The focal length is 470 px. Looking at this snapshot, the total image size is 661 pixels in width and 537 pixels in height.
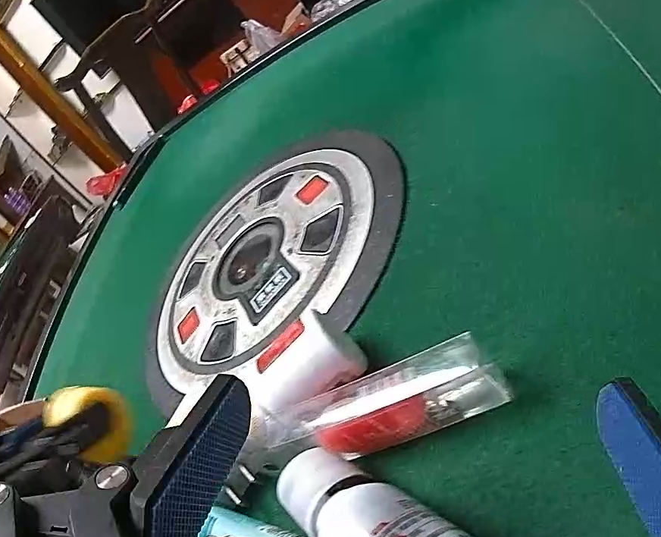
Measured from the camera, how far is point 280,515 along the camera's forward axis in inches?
7.08

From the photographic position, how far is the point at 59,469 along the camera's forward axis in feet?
0.55

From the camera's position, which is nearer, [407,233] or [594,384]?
[594,384]

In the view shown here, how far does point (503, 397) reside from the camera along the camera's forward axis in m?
0.14

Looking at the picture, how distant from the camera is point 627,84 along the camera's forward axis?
193 mm

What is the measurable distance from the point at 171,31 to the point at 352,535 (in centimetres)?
261.1

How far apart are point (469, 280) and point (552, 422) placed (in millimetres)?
74

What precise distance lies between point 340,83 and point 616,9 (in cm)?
25.0

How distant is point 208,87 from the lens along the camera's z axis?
2.37 metres

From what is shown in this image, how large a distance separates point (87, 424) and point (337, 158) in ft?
0.76

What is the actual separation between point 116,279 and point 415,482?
0.43 m

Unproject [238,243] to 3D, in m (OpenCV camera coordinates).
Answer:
(-0.067, -0.017, 0.334)

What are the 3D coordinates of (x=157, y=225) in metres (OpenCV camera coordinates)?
(-0.191, -0.044, 0.485)

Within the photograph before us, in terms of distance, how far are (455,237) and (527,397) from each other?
8.8 cm

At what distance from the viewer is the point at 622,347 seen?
0.430 feet

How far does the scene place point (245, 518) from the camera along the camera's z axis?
16.5 centimetres

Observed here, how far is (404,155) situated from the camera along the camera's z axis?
10.76 inches

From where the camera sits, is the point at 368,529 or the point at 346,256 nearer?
the point at 368,529

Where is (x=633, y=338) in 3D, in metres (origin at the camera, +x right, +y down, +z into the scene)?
(0.100, 0.025, 0.130)

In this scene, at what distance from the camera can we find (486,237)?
0.650 feet

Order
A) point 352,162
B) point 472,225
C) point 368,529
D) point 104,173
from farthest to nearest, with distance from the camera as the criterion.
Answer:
1. point 104,173
2. point 352,162
3. point 472,225
4. point 368,529

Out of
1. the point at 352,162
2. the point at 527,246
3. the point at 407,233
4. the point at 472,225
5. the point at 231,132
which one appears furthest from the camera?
the point at 231,132

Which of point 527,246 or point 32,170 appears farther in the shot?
point 32,170
